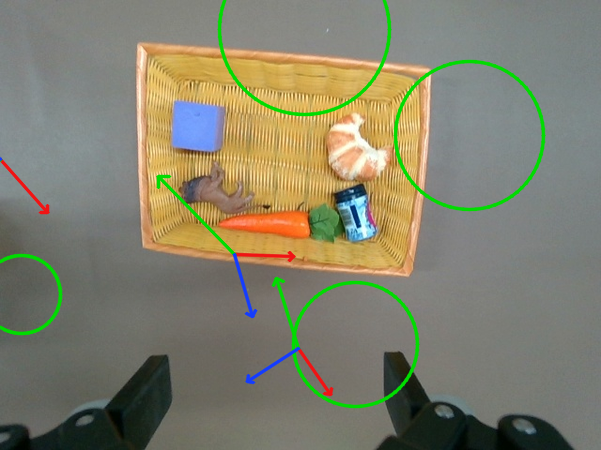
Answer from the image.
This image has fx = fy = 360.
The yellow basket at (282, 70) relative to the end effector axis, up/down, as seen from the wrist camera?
up by 23.2 centimeters
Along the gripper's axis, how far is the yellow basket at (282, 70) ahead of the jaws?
35.9 centimeters
